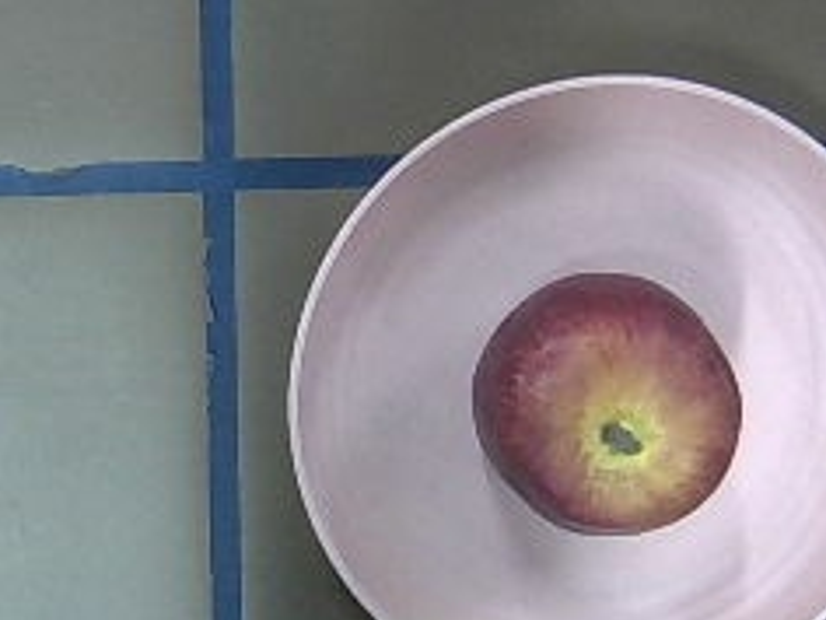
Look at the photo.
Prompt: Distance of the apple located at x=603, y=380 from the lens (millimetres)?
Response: Approx. 452 mm.

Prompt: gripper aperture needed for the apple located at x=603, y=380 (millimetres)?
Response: Approx. 75 mm.

